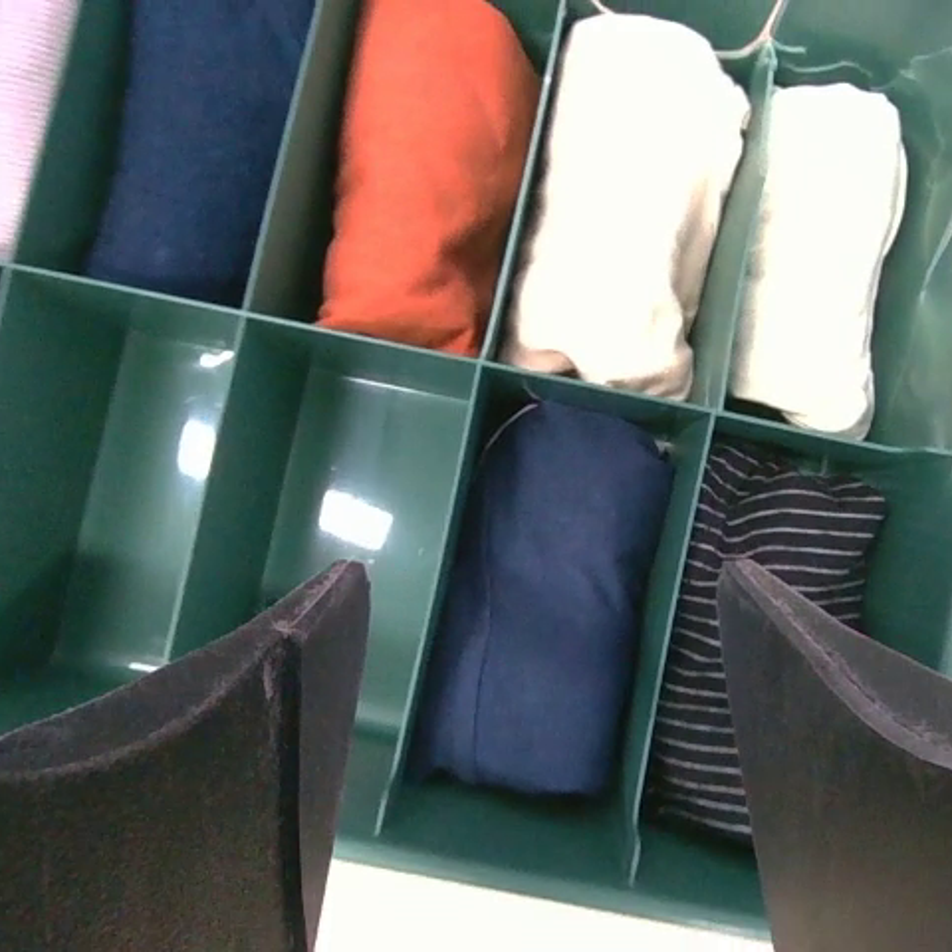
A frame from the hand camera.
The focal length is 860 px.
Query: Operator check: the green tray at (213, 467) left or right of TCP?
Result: left
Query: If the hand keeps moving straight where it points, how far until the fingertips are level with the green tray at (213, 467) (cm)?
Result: 5.3 cm
